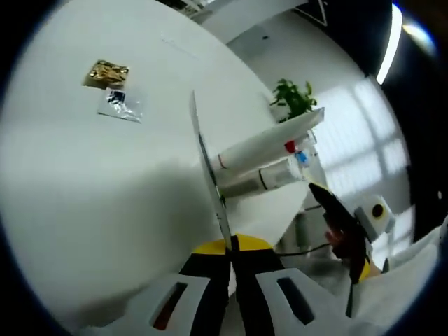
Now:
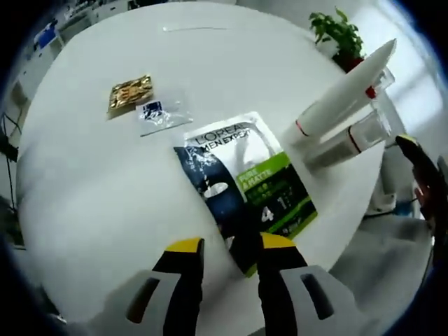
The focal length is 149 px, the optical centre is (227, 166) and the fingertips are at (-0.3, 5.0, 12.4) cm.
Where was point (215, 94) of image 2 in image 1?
[167, 111]
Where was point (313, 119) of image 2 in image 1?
[233, 155]
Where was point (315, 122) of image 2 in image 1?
[234, 158]
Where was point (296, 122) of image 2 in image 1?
[218, 155]
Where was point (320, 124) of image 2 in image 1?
[239, 161]
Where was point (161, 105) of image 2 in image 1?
[125, 97]
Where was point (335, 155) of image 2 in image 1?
[245, 188]
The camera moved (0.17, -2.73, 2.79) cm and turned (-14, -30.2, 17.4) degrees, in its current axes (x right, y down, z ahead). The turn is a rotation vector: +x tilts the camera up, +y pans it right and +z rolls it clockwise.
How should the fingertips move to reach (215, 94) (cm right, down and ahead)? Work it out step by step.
Same point in image 1: (167, 111)
Lens distortion: too large to triangulate
Depth by eye ≈ 18.3 cm
Right of the camera ≈ -1.5 cm
Down from the camera ≈ -9.7 cm
Offset = (right, down, depth) − fingertips = (-1.5, -9.7, 18.3) − (-0.3, 5.0, 12.4) = (-1.2, -14.7, 5.9) cm
Would the fingertips close on that exact spot? no
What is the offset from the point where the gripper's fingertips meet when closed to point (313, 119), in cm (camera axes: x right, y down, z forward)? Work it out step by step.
Same point in image 1: (233, 155)
Lens distortion: too large to triangulate
Depth by eye ≈ 13.7 cm
Right of the camera ≈ 9.4 cm
Down from the camera ≈ -5.2 cm
Offset = (right, down, depth) − fingertips = (9.4, -5.2, 13.7) − (-0.3, 5.0, 12.4) = (9.7, -10.2, 1.3) cm
Would the fingertips close on that exact spot? no
